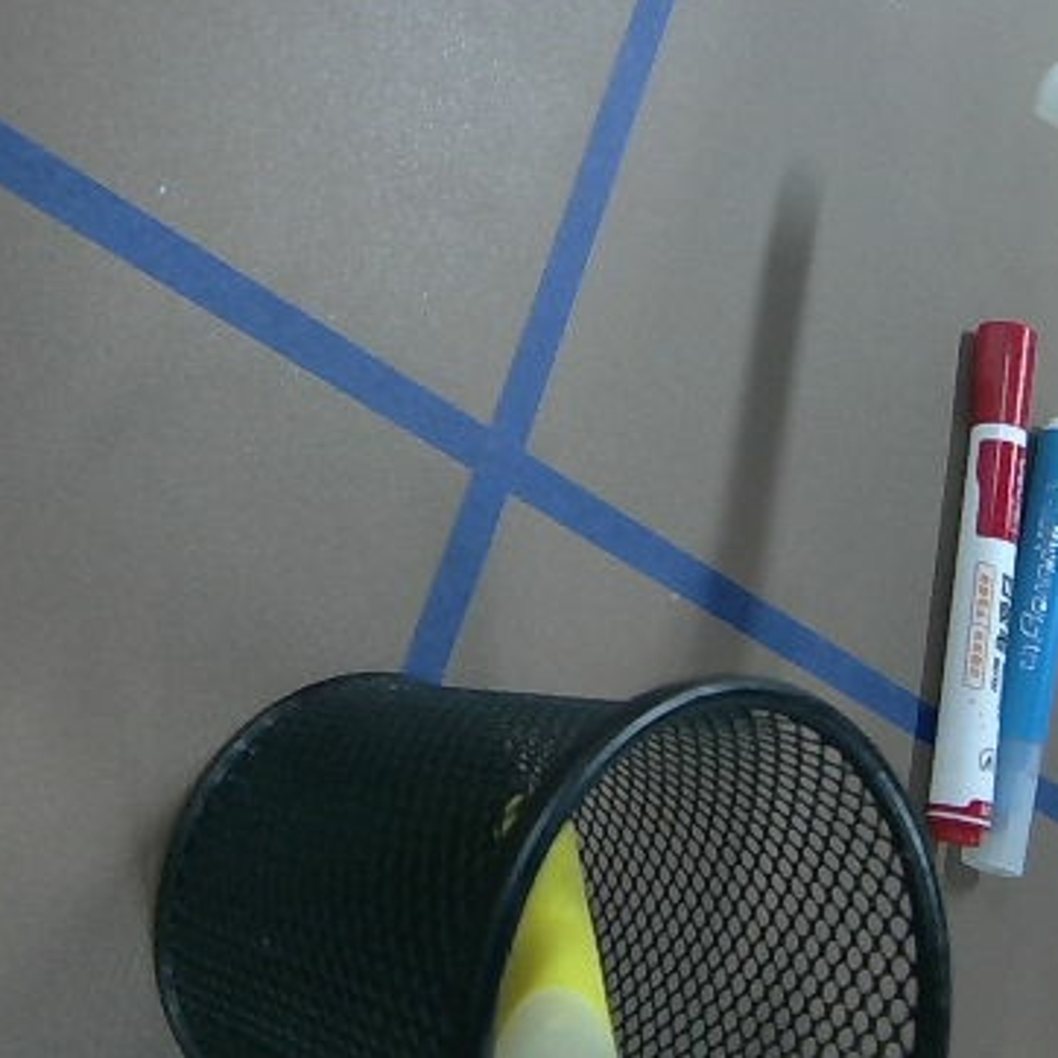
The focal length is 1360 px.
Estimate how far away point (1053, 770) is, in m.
0.390
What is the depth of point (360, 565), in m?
0.262
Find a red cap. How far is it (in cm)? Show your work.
Position in the image: (1003, 343)
Opposite edges: (999, 423), (1006, 321)
Size in pixels = sqrt((1006 - 999)^2 + (423 - 321)^2) = 102 px
Physical size ≈ 3.0 cm
Distance = focal length * physical size / size in pixels = 1360 * 3.0 / 102 = 40.0 cm
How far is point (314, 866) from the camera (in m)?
0.203
